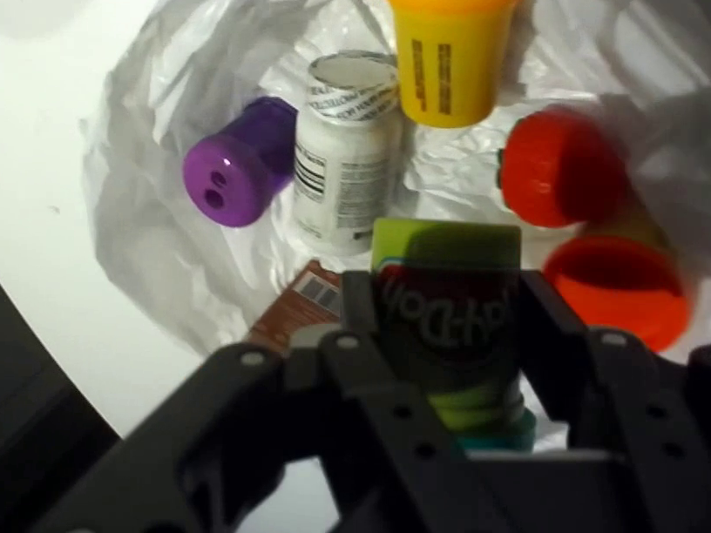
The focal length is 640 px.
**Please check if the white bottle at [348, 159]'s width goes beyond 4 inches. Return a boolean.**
False

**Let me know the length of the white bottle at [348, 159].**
Tip to tip, the white bottle at [348, 159] measures about 3.6 inches.

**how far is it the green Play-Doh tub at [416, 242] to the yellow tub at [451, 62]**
In the real scene, the green Play-Doh tub at [416, 242] and the yellow tub at [451, 62] are separated by 3.6 inches, point to point.

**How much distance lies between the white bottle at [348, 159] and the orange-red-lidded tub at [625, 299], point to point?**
The estimated distance from the orange-red-lidded tub at [625, 299] to the white bottle at [348, 159] is 4.6 inches.

